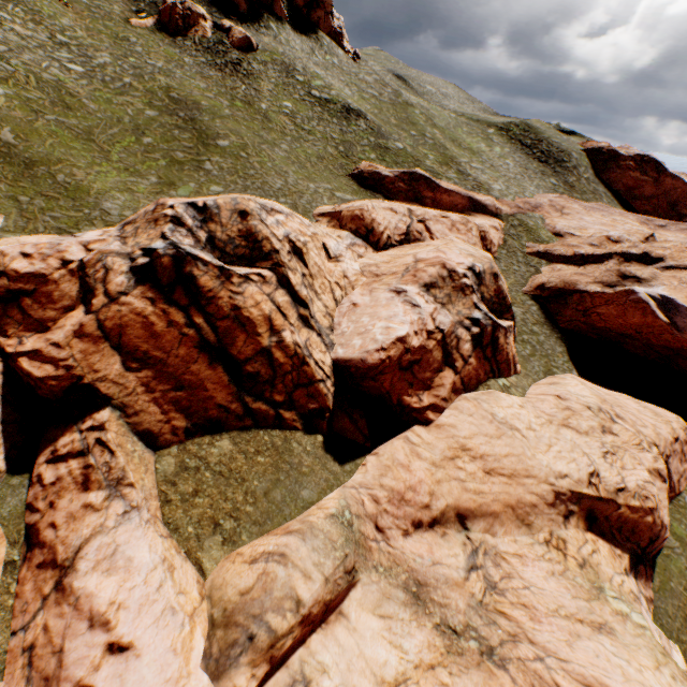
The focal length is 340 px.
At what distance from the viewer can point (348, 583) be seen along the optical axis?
13.0 m

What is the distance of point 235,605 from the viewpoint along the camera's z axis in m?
11.5

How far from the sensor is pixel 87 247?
15695 mm

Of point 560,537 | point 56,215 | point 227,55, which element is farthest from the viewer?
point 227,55

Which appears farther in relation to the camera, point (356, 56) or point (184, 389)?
point (356, 56)

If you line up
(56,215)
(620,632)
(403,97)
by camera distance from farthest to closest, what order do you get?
(403,97) > (56,215) > (620,632)

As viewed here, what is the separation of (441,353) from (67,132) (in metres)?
31.8

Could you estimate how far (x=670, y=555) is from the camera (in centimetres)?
1917

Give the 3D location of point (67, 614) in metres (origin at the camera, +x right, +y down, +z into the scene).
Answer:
(-8.74, 8.57, 10.86)

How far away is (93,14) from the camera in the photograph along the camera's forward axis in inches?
1502

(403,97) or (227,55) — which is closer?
(227,55)

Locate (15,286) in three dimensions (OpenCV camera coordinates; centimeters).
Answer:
(-1361, -238, 1426)

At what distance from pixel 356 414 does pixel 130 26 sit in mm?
52733

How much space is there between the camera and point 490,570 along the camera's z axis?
1452 centimetres

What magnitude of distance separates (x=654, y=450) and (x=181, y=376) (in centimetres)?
2644

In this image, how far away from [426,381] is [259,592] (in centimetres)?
1278

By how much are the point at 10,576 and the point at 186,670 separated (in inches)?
281

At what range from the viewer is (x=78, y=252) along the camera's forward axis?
15477mm

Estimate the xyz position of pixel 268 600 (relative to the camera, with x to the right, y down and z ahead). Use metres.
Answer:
(-2.49, 8.59, 11.48)

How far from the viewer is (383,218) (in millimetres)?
29141

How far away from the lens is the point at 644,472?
711 inches

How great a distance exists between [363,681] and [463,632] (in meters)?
3.91

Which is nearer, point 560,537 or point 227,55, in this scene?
point 560,537
